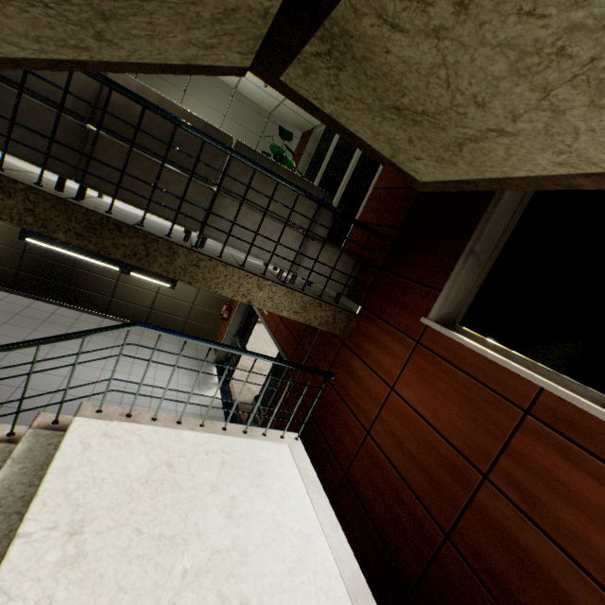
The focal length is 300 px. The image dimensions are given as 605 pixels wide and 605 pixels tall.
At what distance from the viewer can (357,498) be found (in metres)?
2.77

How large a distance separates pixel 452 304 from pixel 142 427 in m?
3.10

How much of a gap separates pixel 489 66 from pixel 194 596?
3.31 meters

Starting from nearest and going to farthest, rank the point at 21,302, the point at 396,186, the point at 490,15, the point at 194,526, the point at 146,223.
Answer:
1. the point at 490,15
2. the point at 194,526
3. the point at 146,223
4. the point at 396,186
5. the point at 21,302

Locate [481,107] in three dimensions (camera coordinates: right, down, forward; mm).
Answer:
(1000, -1090, 1689)

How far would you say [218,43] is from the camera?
1910 mm

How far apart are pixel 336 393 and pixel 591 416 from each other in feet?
7.46

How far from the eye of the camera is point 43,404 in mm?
4809

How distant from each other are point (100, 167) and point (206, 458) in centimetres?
278

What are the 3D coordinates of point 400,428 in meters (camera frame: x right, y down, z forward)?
(0.85, 1.09, 2.62)

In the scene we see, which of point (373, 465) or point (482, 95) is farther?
point (373, 465)

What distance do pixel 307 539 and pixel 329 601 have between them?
44 centimetres

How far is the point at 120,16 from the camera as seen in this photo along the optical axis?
5.06 feet

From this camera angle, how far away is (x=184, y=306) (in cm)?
886

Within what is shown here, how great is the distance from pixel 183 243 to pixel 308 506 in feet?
9.15

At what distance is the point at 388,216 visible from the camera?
3.75 metres

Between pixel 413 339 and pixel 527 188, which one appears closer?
pixel 527 188

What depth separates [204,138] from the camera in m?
2.68

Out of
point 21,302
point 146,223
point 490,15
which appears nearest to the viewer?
point 490,15

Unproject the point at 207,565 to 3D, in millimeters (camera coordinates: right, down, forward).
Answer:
(-641, 1776, 2041)

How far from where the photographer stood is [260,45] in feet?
6.49

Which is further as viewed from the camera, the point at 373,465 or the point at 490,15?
the point at 373,465

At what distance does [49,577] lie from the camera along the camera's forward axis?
1652 millimetres
